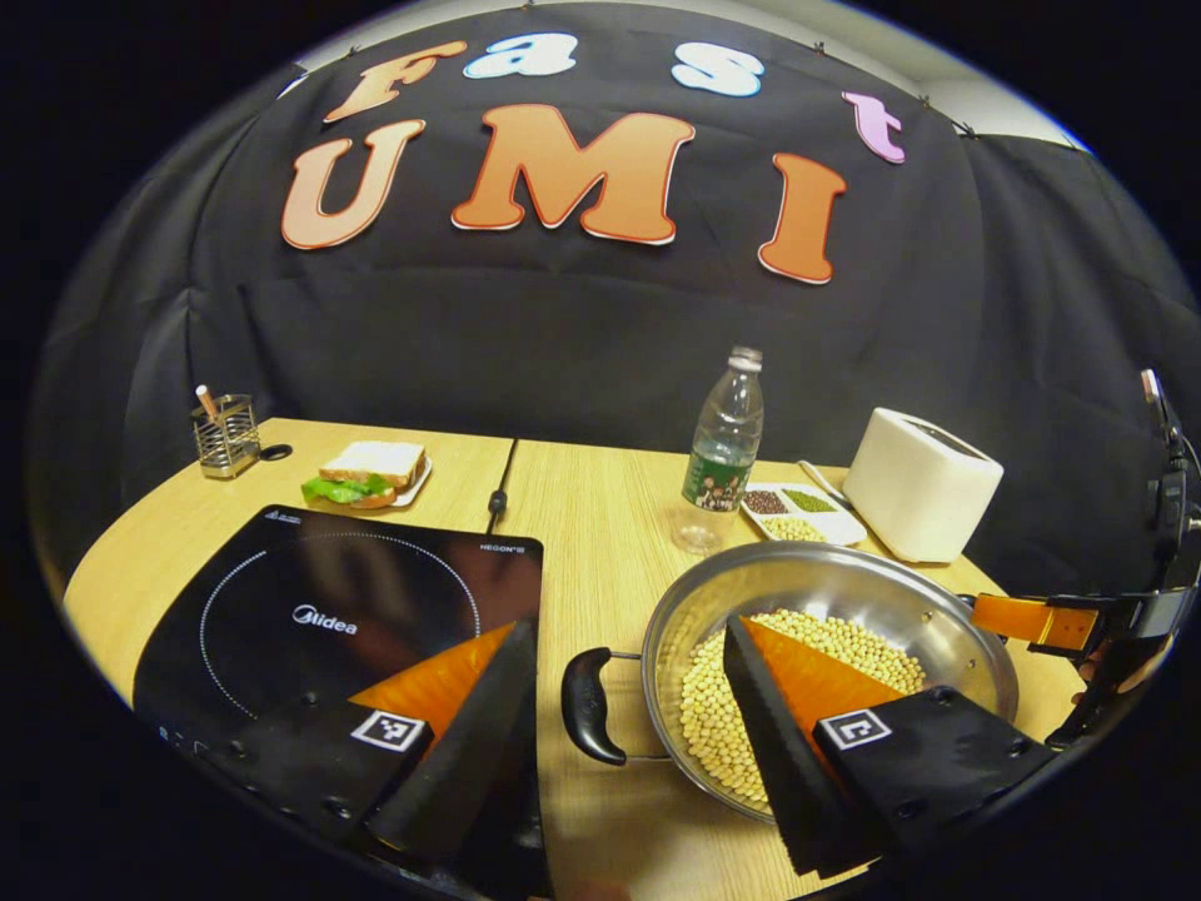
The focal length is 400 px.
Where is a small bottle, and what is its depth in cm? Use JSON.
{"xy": [728, 429], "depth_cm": 34.6}
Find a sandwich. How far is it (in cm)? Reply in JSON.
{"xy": [373, 471], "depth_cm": 37.5}
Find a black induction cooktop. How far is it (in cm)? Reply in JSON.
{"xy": [328, 598], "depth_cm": 19.6}
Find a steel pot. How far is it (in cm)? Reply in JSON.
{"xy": [812, 577], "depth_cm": 28.7}
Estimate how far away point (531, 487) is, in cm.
48.6
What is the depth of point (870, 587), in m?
0.273
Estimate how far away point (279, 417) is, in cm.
60.9
